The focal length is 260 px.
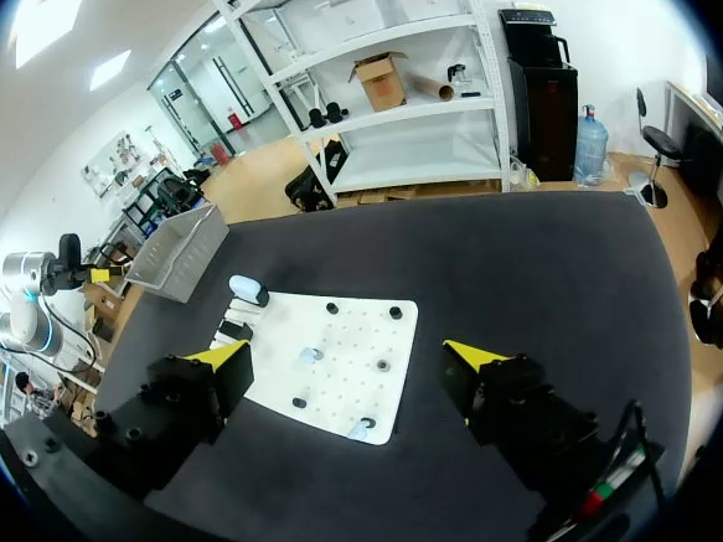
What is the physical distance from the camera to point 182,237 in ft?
2.226

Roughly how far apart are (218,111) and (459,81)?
373.0 centimetres

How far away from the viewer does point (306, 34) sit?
110.1 cm

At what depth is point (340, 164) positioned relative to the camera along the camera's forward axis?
1807 millimetres

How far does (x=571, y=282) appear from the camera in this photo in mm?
230

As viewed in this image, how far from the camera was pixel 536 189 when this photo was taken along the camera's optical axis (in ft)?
3.904

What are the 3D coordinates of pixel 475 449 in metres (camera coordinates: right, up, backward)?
(0.102, -0.162, -0.179)

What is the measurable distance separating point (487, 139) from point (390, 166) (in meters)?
0.696

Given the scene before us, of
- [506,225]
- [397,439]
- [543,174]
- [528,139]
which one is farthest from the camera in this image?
[543,174]

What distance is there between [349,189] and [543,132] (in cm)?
126.0

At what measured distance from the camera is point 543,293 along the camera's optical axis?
0.239 meters

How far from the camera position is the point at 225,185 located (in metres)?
3.103

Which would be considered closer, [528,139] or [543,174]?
[528,139]

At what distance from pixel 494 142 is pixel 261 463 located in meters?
1.835

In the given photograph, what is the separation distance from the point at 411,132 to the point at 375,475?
192.5cm

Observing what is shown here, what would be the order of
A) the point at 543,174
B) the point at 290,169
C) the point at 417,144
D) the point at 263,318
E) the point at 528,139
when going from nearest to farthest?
the point at 263,318 < the point at 528,139 < the point at 543,174 < the point at 417,144 < the point at 290,169

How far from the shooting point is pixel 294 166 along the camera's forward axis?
2.539 meters

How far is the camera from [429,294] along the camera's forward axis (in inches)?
11.64

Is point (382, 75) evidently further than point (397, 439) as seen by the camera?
Yes

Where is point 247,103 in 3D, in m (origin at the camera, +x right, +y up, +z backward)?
(-1.652, 2.411, -2.973)

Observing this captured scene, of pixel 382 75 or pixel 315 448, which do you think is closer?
pixel 315 448

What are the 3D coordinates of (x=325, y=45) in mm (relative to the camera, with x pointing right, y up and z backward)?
(-211, 1375, -1151)

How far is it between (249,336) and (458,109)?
1244 millimetres
